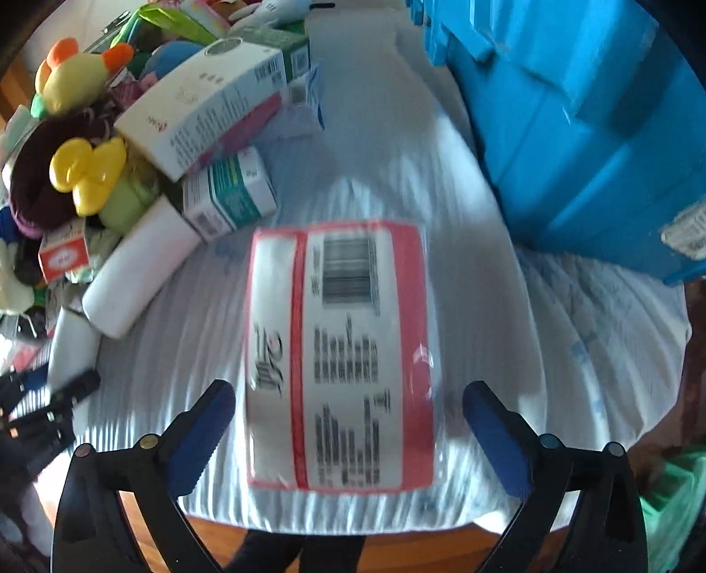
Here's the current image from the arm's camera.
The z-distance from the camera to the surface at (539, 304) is 6.4 inches.
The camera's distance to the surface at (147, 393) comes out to 5.9 inches.
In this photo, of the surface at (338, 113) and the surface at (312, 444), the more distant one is the surface at (338, 113).
